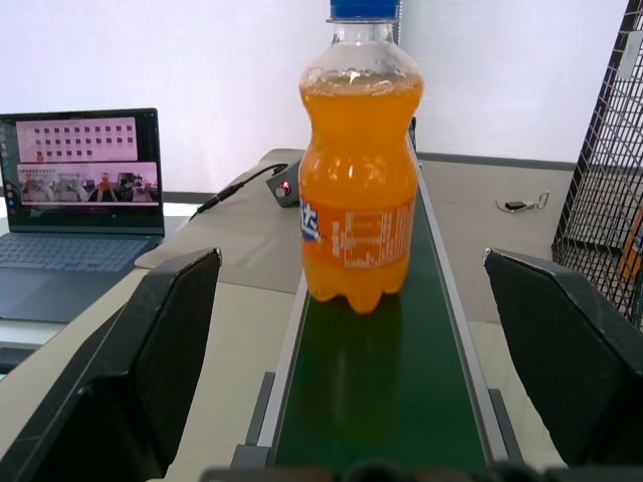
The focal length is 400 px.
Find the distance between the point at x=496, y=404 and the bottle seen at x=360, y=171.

11.7 cm.

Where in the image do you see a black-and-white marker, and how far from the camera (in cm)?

Can't see any black-and-white marker.

